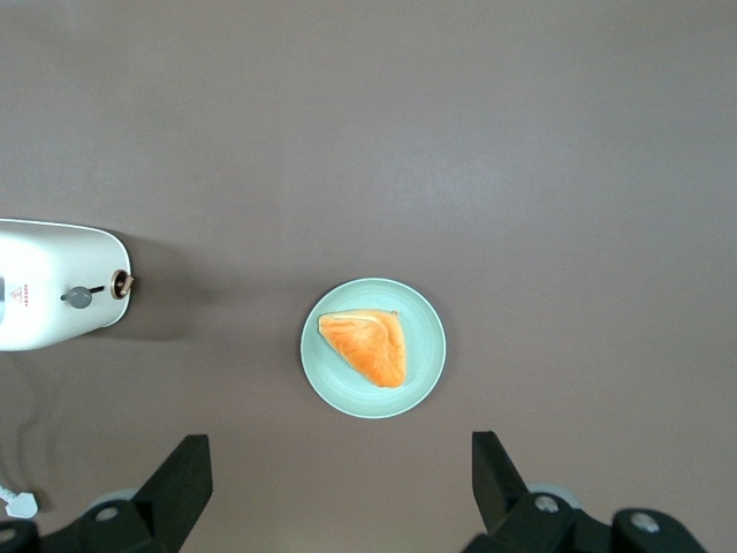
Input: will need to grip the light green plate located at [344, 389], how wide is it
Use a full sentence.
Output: The estimated width of the light green plate located at [344, 389] is 7.9 inches.
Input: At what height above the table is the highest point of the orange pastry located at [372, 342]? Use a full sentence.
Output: The top of the orange pastry located at [372, 342] is 1.7 inches above the table.
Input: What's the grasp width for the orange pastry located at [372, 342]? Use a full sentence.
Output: To grasp the orange pastry located at [372, 342], the gripper must open about 3.8 inches.
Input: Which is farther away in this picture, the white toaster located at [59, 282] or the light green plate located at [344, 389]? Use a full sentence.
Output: Comparing the white toaster located at [59, 282] with the light green plate located at [344, 389], the object at greater depth is the light green plate.
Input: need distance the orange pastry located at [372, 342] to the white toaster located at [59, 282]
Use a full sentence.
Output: The Euclidean distance from the orange pastry located at [372, 342] to the white toaster located at [59, 282] measures 14.3 inches.
